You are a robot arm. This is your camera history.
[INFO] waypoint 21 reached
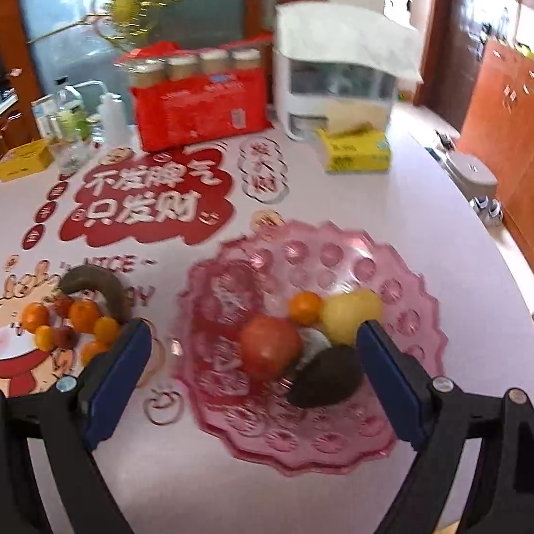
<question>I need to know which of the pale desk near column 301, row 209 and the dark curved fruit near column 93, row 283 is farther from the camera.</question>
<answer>the pale desk</answer>
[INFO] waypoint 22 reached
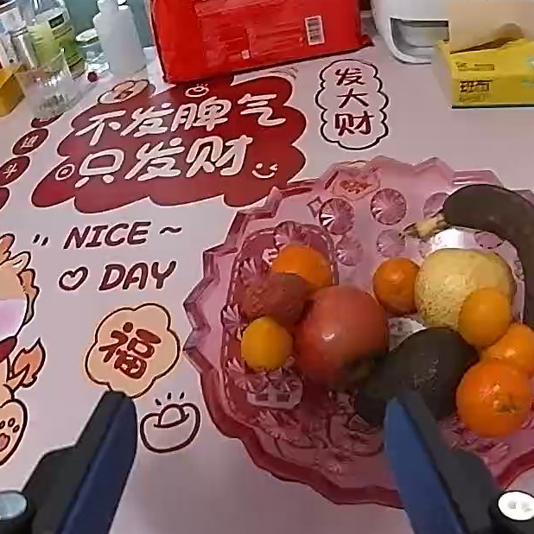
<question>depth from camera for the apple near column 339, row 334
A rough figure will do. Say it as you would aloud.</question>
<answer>thirty-two centimetres</answer>
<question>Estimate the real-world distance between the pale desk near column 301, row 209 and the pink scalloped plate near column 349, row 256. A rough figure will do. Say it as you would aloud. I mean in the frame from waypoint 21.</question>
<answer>fifteen centimetres</answer>
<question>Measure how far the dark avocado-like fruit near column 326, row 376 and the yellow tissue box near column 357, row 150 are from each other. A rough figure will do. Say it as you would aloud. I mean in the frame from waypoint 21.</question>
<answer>forty-one centimetres</answer>
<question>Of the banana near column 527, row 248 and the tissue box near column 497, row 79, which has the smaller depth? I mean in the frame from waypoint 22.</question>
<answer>the banana</answer>
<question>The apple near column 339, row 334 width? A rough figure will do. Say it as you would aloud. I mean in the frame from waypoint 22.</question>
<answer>seven centimetres</answer>
